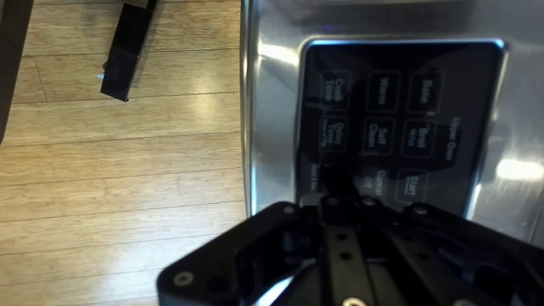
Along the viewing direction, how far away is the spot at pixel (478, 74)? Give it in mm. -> 142 mm.
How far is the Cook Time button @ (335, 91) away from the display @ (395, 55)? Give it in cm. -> 3.2 cm.
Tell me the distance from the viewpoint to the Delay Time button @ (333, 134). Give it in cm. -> 16.7 cm.
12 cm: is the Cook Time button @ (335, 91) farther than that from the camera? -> Yes.
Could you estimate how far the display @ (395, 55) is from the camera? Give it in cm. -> 14.8 cm.
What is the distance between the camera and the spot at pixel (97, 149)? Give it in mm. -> 1036 mm.
